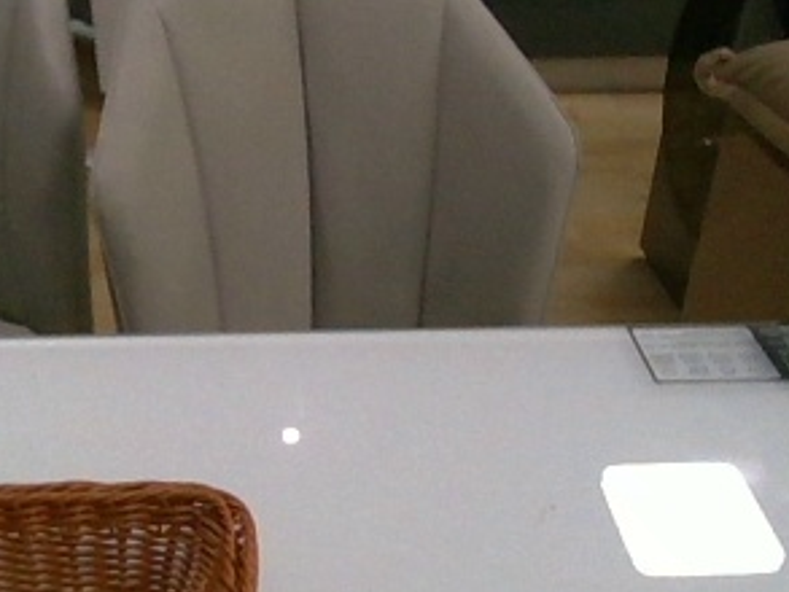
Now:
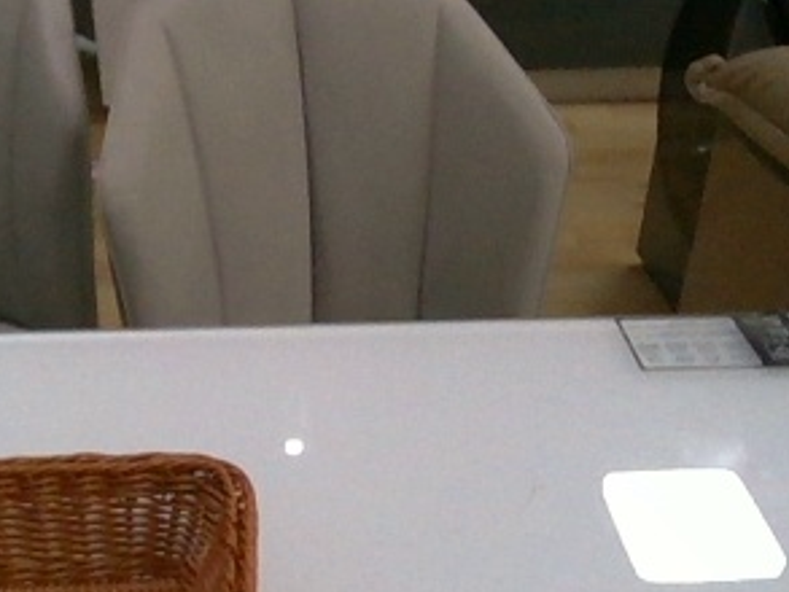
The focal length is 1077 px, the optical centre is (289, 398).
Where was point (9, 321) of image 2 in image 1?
[0, 317]
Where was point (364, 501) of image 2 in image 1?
[368, 524]
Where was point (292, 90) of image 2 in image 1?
[293, 84]
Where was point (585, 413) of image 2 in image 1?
[597, 429]
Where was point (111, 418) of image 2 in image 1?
[104, 431]
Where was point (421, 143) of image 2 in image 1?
[426, 140]
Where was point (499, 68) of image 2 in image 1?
[507, 63]
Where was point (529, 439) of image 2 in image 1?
[539, 457]
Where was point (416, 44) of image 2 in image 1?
[421, 37]
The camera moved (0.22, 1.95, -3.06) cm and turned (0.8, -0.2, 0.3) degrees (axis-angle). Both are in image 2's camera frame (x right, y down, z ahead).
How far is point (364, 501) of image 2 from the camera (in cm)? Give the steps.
Same point in image 1: (368, 524)
Lens distortion: small
Without the rotation = (368, 524) rotated by (-0.8, 0.2, -0.3) degrees = (373, 539)
Disparity in y = 539 - 501 = 38 px
Pixels from centre = 539 - 398 = 141 px
Depth = (focal length × move down - pixels from centre × move ahead) / disparity = (1077 × 1.95 - 141 × (-3.06)) / 38 = (2100.15 - (-431.46)) / 38 = 2531.61 / 38 = 66.6 cm
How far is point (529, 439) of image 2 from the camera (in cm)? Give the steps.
Same point in image 1: (539, 457)
Lens distortion: small
Without the rotation = (539, 457) rotated by (-0.8, 0.2, -0.3) degrees = (544, 471)
Disparity in y = 471 - 439 = 32 px
Pixels from centre = 471 - 398 = 73 px
Depth = (focal length × move down - pixels from centre × move ahead) / disparity = (1077 × 1.95 - 73 × (-3.06)) / 32 = (2100.15 - (-223.38)) / 32 = 2323.53 / 32 = 72.6 cm
